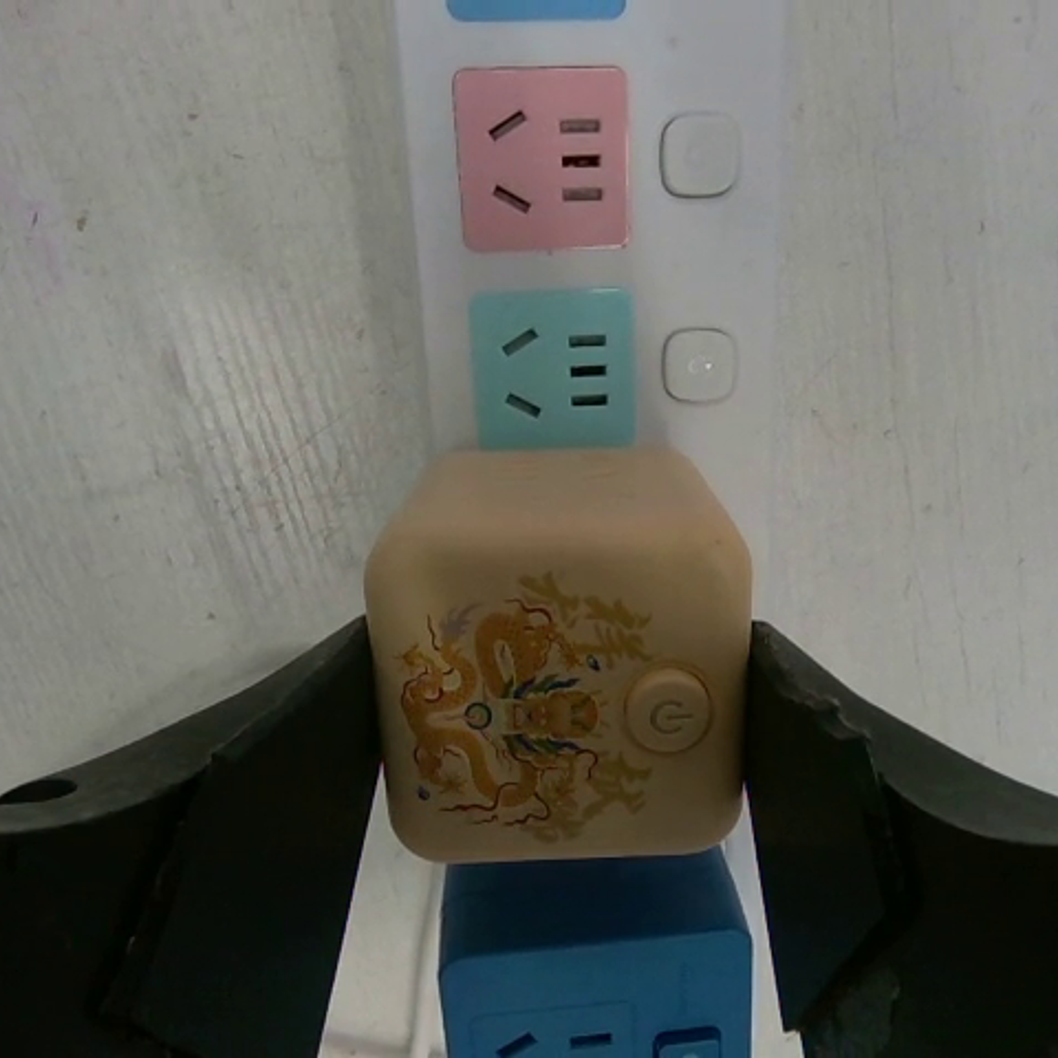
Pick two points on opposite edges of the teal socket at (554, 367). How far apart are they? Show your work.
Actual size ≈ 3.3 cm
Edge pixels: (474, 370), (632, 366)
Apparent size = √((632 - 474)² + (370 - 366)²) = 158 px
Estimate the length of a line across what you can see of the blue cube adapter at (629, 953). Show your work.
Actual size ≈ 5.8 cm
Edge pixels: (439, 953), (750, 953)
Apparent size = 750 - 439 = 311 px
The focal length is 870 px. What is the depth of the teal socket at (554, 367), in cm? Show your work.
Distance = focal length × actual size / apparent size = 870 × 3.3 / 158 = 18.2 cm
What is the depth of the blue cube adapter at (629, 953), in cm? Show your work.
Distance = focal length × actual size / apparent size = 870 × 5.8 / 311 = 16.2 cm
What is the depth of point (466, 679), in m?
0.125
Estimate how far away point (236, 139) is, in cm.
18.9
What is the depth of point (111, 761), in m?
0.086
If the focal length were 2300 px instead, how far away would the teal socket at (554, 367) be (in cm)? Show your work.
Distance = focal length × actual size / apparent size = 2300 × 3.3 / 158 = 48.0 cm
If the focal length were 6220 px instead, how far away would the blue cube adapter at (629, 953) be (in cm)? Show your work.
Distance = focal length × actual size / apparent size = 6220 × 5.8 / 311 = 116.0 cm
